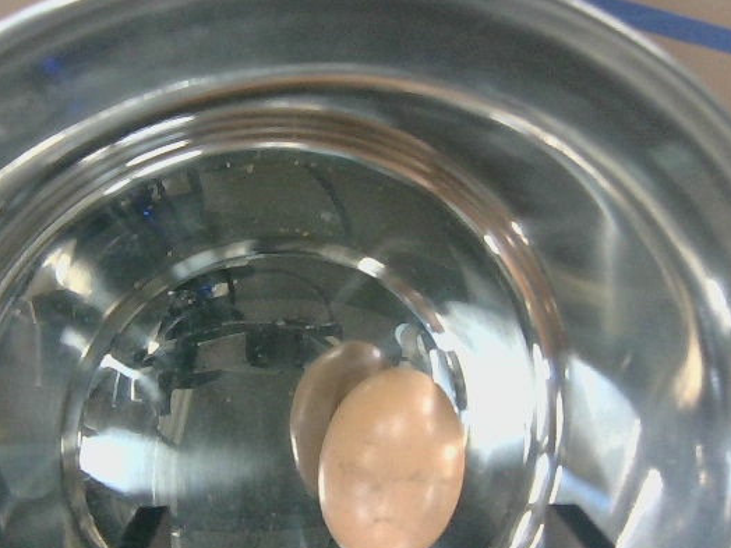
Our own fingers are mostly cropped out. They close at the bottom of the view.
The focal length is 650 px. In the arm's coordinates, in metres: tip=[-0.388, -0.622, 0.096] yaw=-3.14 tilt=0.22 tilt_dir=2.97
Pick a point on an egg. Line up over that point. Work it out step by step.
Egg: at (391, 460)
Spot straight below the gripper: (319, 466)
Error right in the picture ≈ 0.019 m
Error up in the picture ≈ 0.004 m
Picture right, in the arm's axes = (cos(yaw), sin(yaw)) = (cos(-3.14), sin(-3.14)) = (-1.000, -0.002)
Picture up, in the arm's axes = (-sin(yaw), cos(yaw)) = (0.002, -1.000)
Move = error right * picture right + error up * picture up = 0.019 * (-1.000, -0.002) + 0.004 * (0.002, -1.000) = (-0.019, -0.004) m
Goal = tip + move = (-0.388, -0.622) + (-0.019, -0.004) = (-0.407, -0.626) m
Distance to move = sqrt((-0.019)^2 + (-0.004)^2) = 0.019 m
Already lined up (within 0.02 m)? 0.019 < 0.02, so yes
